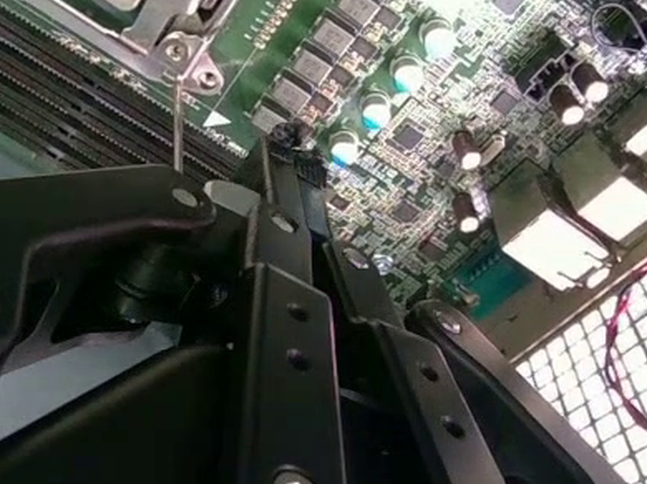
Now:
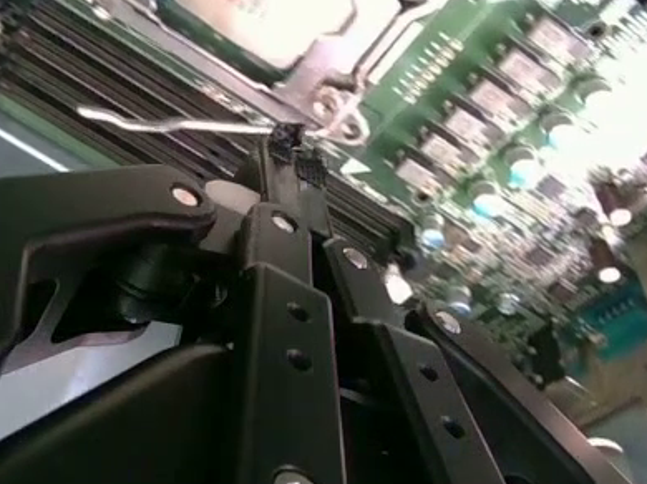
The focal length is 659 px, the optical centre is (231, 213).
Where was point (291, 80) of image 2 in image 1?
[138, 24]
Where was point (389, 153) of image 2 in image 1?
[246, 103]
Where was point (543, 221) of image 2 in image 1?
[405, 173]
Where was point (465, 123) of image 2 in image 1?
[314, 66]
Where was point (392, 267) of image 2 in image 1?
hidden
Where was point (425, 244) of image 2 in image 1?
hidden
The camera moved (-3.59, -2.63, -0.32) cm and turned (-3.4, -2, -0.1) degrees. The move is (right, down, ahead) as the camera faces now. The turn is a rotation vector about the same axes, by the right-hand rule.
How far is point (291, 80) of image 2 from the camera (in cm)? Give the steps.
Same point in image 1: (138, 24)
Lens distortion: small
Corrected for the turn = (138, 24) rotated by (3.4, 2, 0.1) degrees = (160, -18)
Parallax in x = 160 − 291 = -131 px
Pixels from centre = 160 − 231 = -71 px
Depth = (focal length × move right − pixels from centre × move ahead) ÷ parallax = (659 × (-3.59) − (-71) × (-0.32)) ÷ (-131) = (-2365.81 − 22.72) ÷ (-131) = -2388.53 ÷ (-131) = 18.2 cm
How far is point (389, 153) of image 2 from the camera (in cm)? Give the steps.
Same point in image 1: (246, 103)
Lens distortion: small
Corrected for the turn = (246, 103) rotated by (3.4, 2, 0.1) degrees = (270, 62)
Parallax in x = 270 − 389 = -119 px
Pixels from centre = 270 − 231 = 39 px
Depth = (focal length × move right − pixels from centre × move ahead) ÷ parallax = (659 × (-3.59) − 39 × (-0.32)) ÷ (-119) = (-2365.81 − (-12.48)) ÷ (-119) = -2353.33 ÷ (-119) = 19.8 cm
